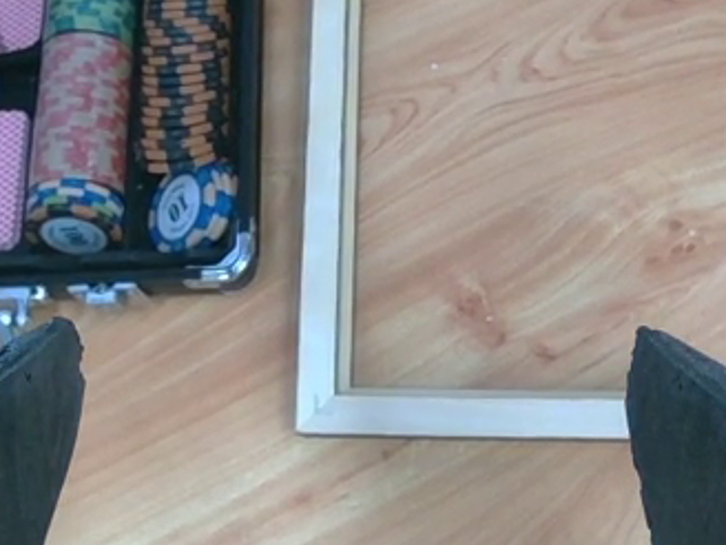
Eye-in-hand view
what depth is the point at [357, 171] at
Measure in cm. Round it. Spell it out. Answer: forty-three centimetres
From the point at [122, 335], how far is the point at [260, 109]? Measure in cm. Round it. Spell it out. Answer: eleven centimetres
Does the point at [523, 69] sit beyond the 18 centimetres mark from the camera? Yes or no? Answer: yes
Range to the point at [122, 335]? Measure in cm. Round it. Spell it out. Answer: forty-two centimetres
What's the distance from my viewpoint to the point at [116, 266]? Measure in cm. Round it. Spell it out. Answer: thirty-eight centimetres
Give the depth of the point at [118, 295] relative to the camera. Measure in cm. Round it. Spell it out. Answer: thirty-eight centimetres
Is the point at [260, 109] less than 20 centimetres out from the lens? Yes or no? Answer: no
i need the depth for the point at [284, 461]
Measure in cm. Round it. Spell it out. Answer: forty centimetres
